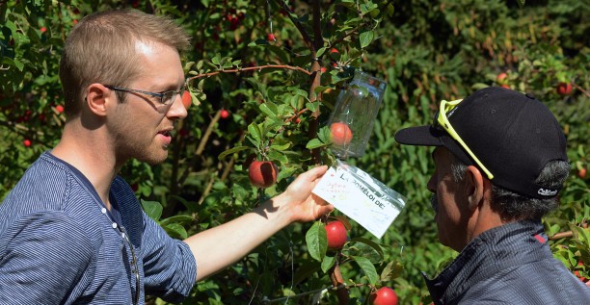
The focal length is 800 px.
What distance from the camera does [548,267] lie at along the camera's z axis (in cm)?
154

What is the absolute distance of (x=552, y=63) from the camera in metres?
4.10

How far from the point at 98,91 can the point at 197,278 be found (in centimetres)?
68

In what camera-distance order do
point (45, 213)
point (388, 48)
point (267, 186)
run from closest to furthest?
point (45, 213), point (267, 186), point (388, 48)

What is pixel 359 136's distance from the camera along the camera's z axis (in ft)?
7.70

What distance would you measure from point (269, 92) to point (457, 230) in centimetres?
110

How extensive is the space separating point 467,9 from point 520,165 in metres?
4.43

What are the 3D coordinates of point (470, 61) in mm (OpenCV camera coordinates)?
(1289, -671, 5836)

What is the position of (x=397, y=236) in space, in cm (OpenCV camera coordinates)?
(49, 40, 378)

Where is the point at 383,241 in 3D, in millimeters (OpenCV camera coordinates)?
(458, 461, 4137)

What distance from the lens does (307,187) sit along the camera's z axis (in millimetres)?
2197

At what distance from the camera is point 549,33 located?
20.6 ft

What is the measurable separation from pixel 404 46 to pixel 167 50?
12.8 feet

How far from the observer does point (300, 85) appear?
8.19 ft

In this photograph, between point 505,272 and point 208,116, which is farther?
point 208,116

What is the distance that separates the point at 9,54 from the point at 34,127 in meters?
1.47

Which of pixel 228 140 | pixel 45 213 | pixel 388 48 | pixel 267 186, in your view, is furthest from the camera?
pixel 388 48

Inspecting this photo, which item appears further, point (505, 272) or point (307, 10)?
point (307, 10)

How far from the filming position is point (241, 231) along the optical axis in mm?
2152

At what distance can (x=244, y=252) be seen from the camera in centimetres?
215

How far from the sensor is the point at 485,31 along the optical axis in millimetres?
5977

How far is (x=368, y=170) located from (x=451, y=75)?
1194 millimetres

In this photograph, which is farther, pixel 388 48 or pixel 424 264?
pixel 388 48
